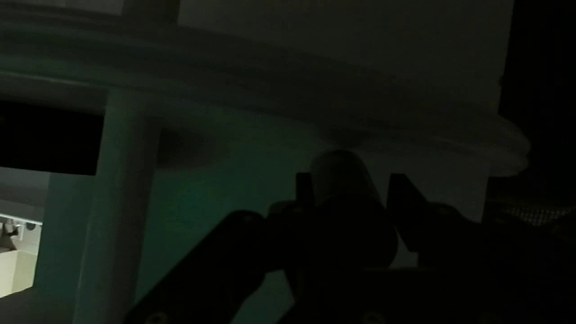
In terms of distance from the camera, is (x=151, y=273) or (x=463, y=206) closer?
(x=463, y=206)

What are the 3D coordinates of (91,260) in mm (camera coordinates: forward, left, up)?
(187, 113, -55)

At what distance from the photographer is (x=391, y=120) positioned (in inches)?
5.00

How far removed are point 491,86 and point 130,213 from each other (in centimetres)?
36.5

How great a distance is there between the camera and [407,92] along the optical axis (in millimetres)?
129

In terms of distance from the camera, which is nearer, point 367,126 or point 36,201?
point 367,126

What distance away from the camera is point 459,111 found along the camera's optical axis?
0.144 metres

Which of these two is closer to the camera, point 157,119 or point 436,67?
point 157,119

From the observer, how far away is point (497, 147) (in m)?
0.166

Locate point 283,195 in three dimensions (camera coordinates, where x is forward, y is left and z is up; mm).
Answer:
(392, 8, -38)

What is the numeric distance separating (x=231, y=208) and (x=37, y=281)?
29.9 cm

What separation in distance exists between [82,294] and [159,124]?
4.21 inches

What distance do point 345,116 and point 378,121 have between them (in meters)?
0.014

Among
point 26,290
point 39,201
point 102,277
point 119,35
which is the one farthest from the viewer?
point 39,201

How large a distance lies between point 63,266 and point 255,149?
0.311 meters

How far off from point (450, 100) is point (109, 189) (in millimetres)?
182

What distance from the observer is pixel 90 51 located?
0.351 ft

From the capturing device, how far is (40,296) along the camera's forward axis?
443 millimetres

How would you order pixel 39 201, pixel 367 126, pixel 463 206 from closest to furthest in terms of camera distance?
pixel 367 126 < pixel 463 206 < pixel 39 201

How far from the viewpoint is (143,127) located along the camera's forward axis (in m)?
0.194

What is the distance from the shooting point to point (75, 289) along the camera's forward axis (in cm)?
44.1

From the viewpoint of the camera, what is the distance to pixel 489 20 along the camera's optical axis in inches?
14.12

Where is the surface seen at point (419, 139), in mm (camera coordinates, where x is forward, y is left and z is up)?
(140, -55, 10)
